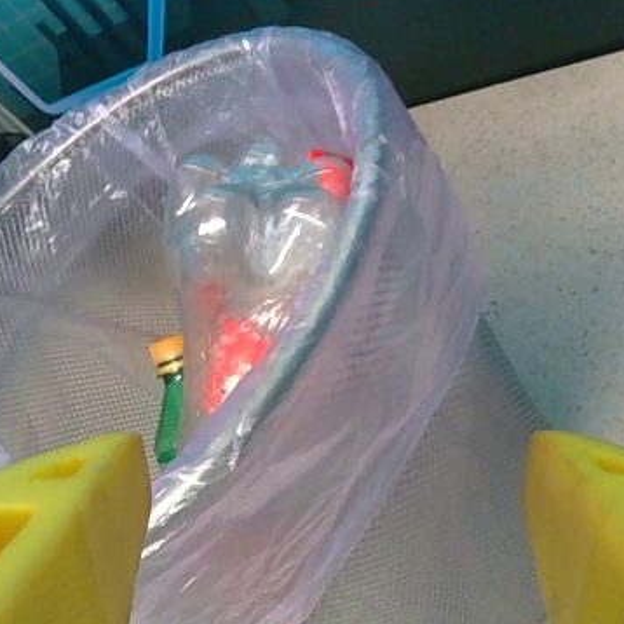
Question: What is the two-direction offset between the gripper axis and the bin near (340,478)? Tell me briefly.
Answer: 3 millimetres to the right and 74 millimetres down, roughly.

Question: how much further does the gripper need to advance to be level with the bin near (340,478)
Tell me briefly.
Answer: Approximately 67 millimetres.

